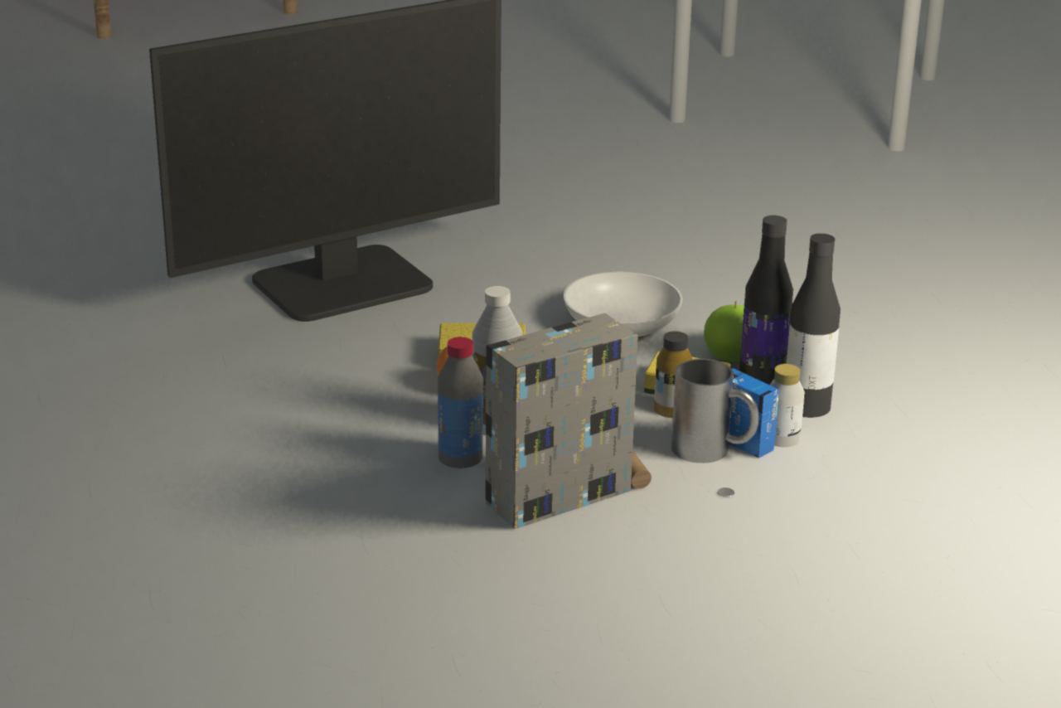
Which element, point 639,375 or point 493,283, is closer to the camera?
point 639,375

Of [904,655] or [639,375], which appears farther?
[639,375]

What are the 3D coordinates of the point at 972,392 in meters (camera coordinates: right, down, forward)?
(0.566, 0.049, 2.425)

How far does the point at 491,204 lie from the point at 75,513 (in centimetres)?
86.5

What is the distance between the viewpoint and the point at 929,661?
6.289 ft

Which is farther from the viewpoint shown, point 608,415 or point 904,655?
point 608,415

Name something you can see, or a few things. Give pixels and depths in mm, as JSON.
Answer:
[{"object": "bottle", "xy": [767, 306], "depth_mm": 2348}, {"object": "monitor", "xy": [327, 147], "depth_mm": 2571}]

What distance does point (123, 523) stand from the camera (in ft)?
6.961

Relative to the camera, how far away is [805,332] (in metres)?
2.309

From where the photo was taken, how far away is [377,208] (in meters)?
2.654

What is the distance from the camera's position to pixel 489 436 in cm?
212.1

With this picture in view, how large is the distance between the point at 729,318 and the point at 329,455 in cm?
55.9

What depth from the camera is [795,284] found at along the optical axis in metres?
2.703

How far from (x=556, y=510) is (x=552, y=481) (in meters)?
0.041

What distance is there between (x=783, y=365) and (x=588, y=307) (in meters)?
0.402

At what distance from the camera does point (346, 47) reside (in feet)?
8.283

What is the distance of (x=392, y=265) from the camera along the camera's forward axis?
2717mm

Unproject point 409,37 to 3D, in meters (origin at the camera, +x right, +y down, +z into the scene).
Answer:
(-0.164, -0.429, 2.570)
